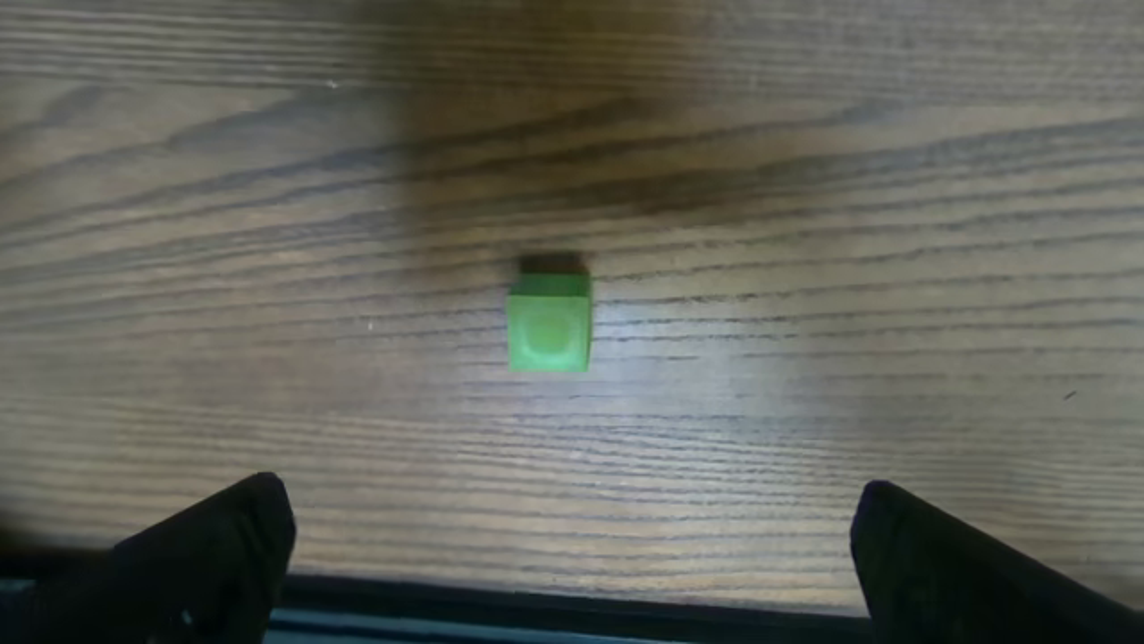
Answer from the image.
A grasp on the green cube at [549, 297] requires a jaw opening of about 2.6 cm.
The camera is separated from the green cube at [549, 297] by 18.1 cm.
